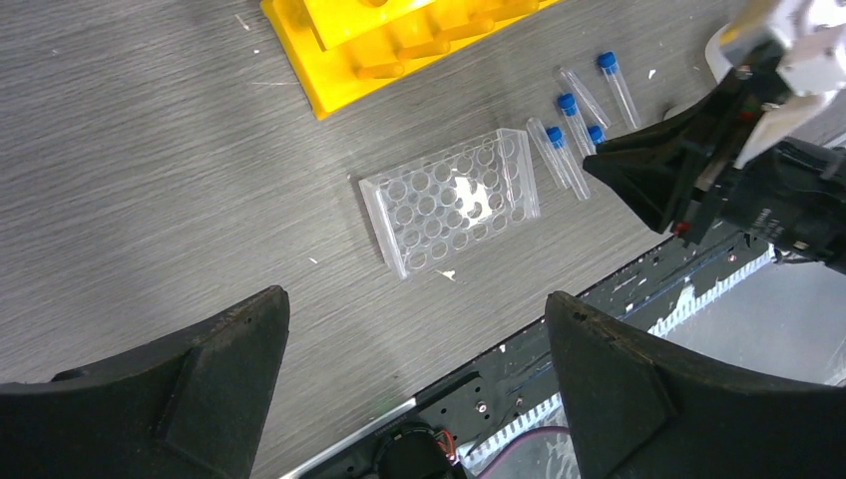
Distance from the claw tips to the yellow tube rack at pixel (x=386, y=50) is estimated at 21 cm.
